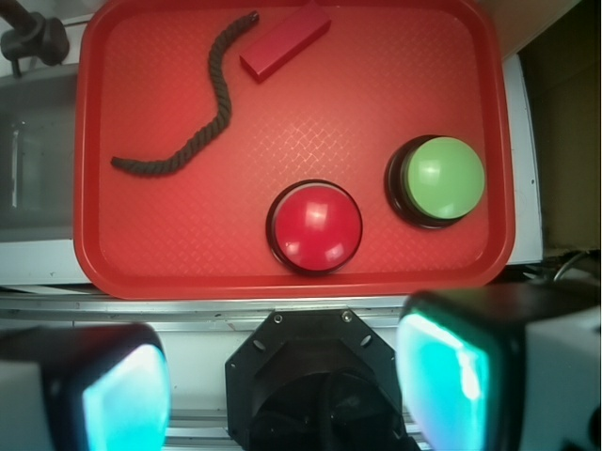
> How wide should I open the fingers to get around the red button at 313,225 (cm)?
roughly 8.3 cm
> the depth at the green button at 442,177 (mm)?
The depth is 262 mm.
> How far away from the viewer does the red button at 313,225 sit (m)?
Somewhere near 0.263 m.
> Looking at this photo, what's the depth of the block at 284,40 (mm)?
290 mm.
